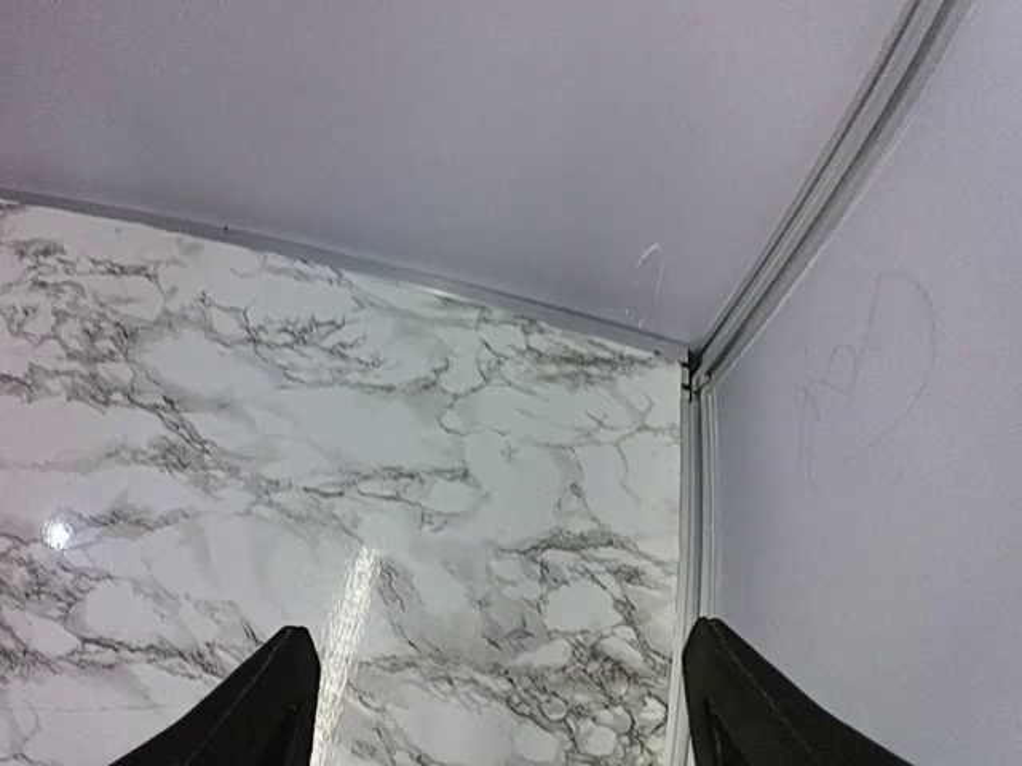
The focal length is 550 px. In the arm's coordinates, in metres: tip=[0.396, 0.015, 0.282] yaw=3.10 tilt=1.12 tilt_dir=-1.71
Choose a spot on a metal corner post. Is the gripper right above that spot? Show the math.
Metal corner post: pixel (799, 224)
Going straight down, the gripper lands at: (420, 716)
Offset right in the picture ≈ 0.273 m
Offset up in the picture ≈ 0.328 m
Picture right, in the arm's axes = (cos(yaw), sin(yaw)) = (cos(3.10), sin(3.10)) = (-0.999, 0.042)
Picture up, in the arm's axes = (-sin(yaw), cos(yaw)) = (-0.042, -0.999)
Move = offset right · picture right + offset up · picture up = 0.273 · (-0.999, 0.042) + 0.328 · (-0.042, -0.999) = (-0.287, -0.316) m
New position = tip + move = (0.396, 0.015) + (-0.287, -0.316) = (0.109, -0.301) m
Length of the move = √((-0.287)² + (-0.316)²) = 0.427 m
Lined up (within 0.02 m)? 0.427 ≥ 0.02, so no
